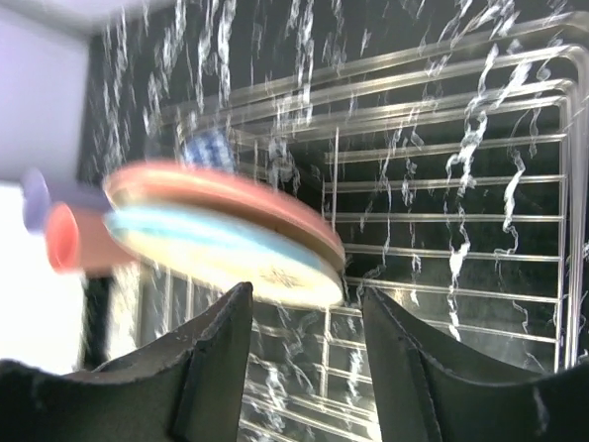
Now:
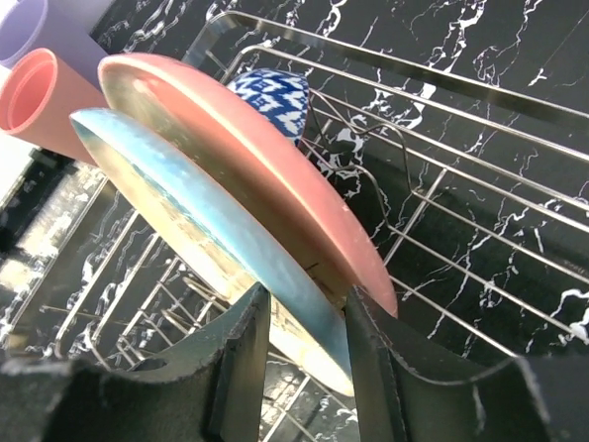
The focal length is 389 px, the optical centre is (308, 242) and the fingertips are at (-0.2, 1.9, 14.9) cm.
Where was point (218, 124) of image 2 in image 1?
[185, 181]
